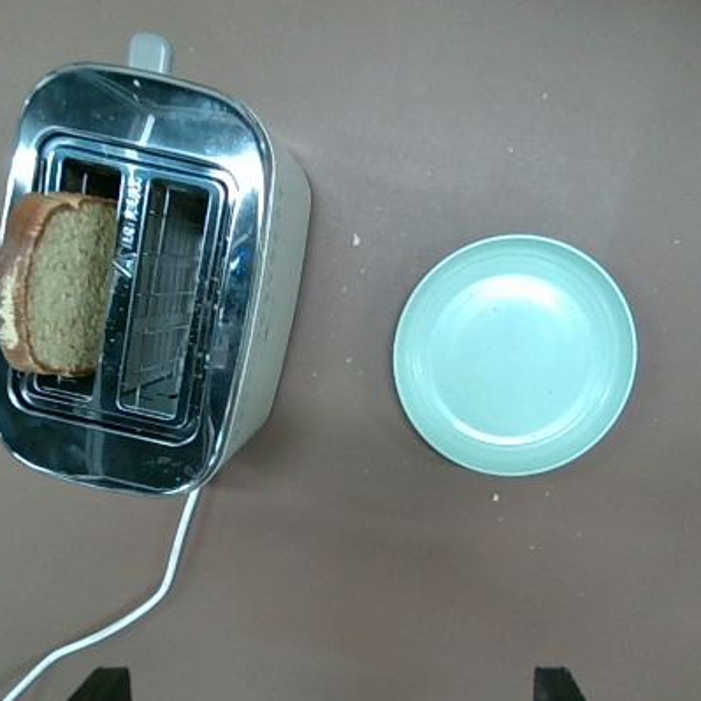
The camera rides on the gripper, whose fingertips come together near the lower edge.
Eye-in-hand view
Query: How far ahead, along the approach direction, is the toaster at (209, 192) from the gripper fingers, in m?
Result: 0.237 meters or so.
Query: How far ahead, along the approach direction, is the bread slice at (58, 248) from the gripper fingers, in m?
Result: 0.220 meters or so.
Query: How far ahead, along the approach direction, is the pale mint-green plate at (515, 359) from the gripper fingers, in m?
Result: 0.418 meters or so.
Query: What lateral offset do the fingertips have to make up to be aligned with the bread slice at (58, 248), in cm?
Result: Close to 16.6 centimeters left.
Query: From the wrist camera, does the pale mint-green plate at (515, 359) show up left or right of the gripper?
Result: Right, judging by the image.
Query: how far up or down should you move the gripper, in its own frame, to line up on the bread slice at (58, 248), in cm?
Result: It's 14.0 centimeters up.
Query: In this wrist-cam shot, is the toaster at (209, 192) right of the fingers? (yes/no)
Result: no
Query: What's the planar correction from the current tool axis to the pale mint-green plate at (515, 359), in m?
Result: Move 0.125 meters right and 0.080 meters up.
